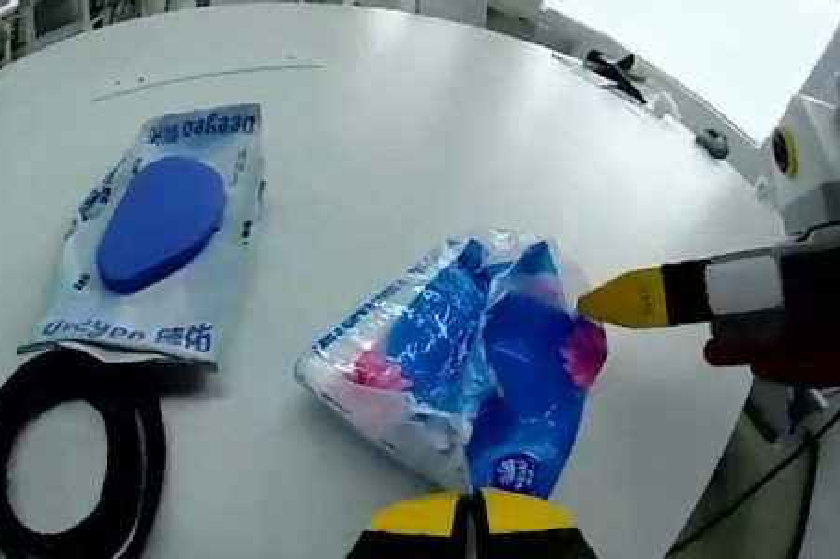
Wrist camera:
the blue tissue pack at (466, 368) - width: 0.10m.
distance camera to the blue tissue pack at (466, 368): 0.14m.
